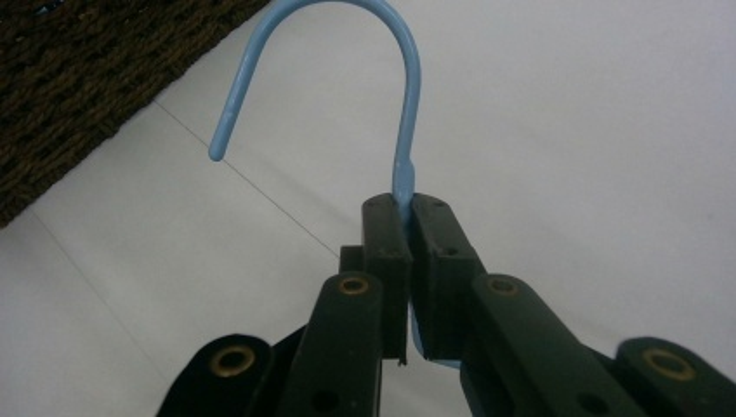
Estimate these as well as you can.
* **deeper object, pixel 122,393 vs the basket seen at 89,79:** basket seen at 89,79
* **pixel 506,113 camera range (meters):** 0.20
* **the basket seen at 89,79 / pixel 639,225 distance (meters):** 0.29
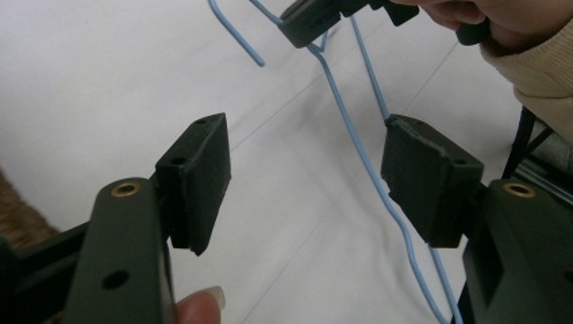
* **deeper object, pixel 41,294 vs pixel 34,176:** pixel 34,176
* **pixel 388,22 camera range (meters):** 0.39
* **pixel 388,22 / pixel 34,176 distance (meters):** 0.42
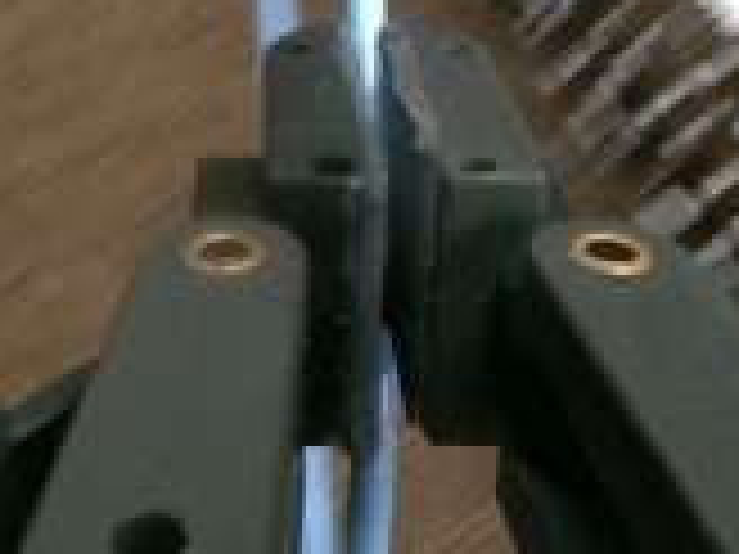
* **deeper object, pixel 651,249 vs pixel 6,240:** pixel 6,240
* **pixel 655,434 camera range (meters):** 0.06
* **pixel 651,249 / pixel 254,146 distance (meters):** 0.18
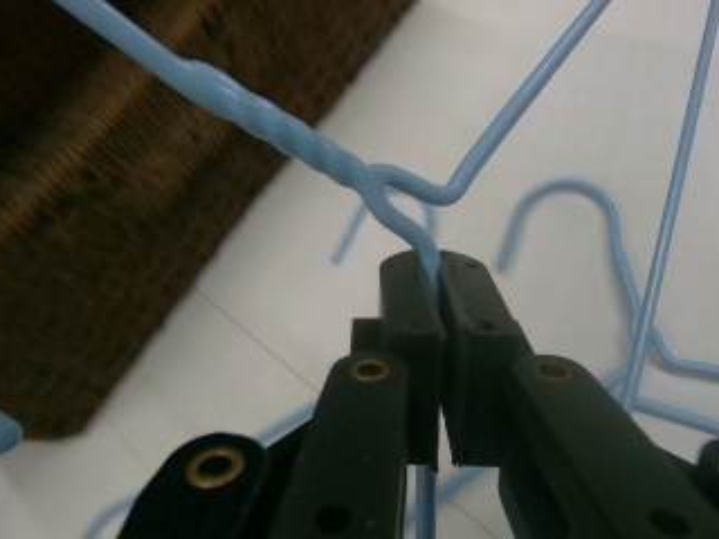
* **deeper object, pixel 594,189 vs pixel 362,223:** pixel 362,223
* **pixel 52,495 camera range (meters):** 0.29
* **pixel 50,75 / pixel 619,86 distance (meters):** 0.44
